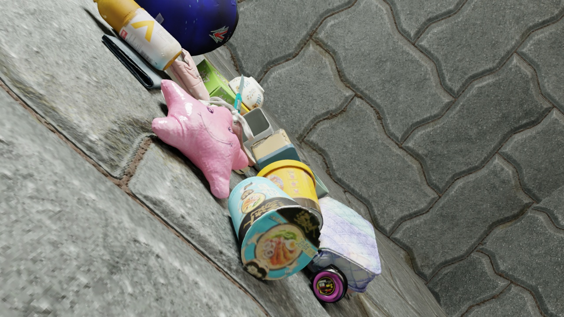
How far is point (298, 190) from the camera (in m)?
0.66
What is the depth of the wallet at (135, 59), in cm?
73.7
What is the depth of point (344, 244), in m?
0.73
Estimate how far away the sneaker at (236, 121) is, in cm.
76.2
